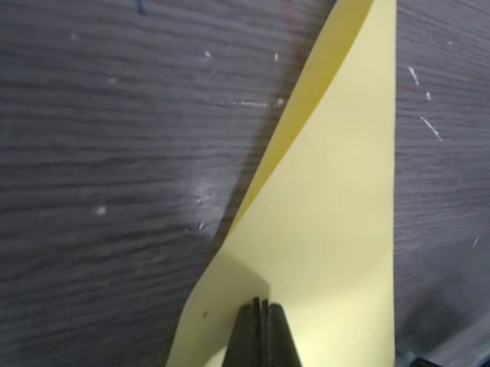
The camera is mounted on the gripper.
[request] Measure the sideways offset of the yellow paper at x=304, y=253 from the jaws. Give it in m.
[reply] right by 0.017 metres
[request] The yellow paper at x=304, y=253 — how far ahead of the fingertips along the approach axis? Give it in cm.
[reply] ~0.7 centimetres
